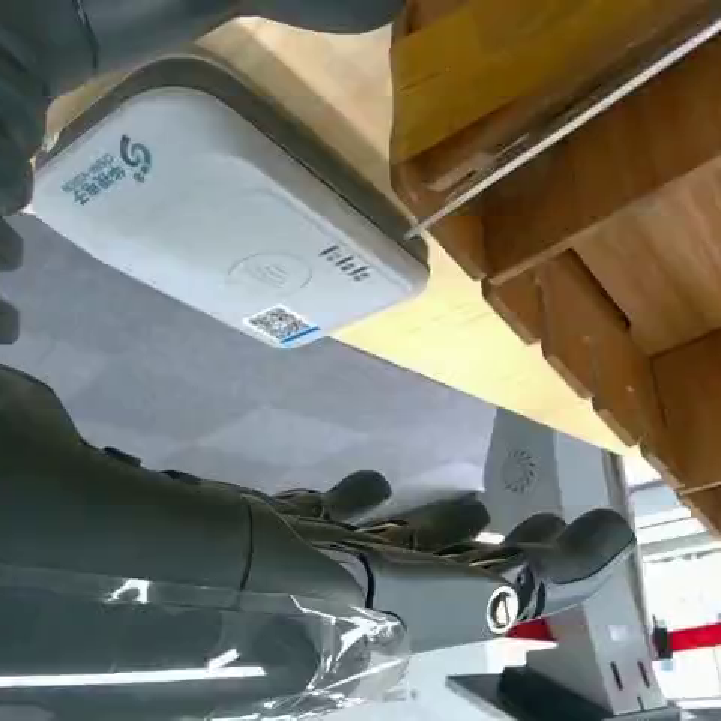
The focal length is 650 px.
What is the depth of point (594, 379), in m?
0.192
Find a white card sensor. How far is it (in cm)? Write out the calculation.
Location: (226, 226)
Opposite edges: (88, 111), (375, 313)
Apparent span = √((375 − 88)² + (313 − 111)²) = 351 px
Physical span ≈ 12.4 cm
Depth = focal length × physical span / apparent span = 650 × 12.4 / 351 = 23.0 cm
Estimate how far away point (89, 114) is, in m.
0.195
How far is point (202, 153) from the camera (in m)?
0.194
